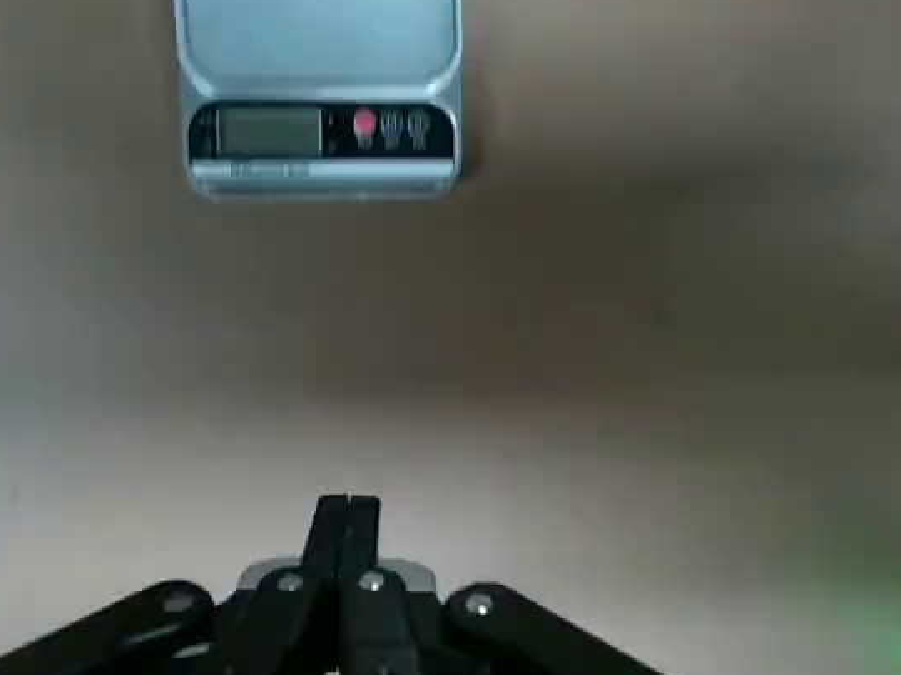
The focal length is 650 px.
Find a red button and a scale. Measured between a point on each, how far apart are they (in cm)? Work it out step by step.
Red button: at (366, 122), depth ≈ 35.0 cm
Scale: at (318, 17), depth ≈ 32.6 cm
Difference in the image plane ≈ 5.2 cm
Depth difference = 35.0 - 32.6 = 2.4 cm
Total distance = sqrt(difference in the image plane^2 + depth difference^2) = sqrt(5.2^2 + 2.4^2) = 5.7 cm
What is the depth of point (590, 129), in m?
0.382
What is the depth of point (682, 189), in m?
0.393
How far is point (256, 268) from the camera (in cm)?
37.0
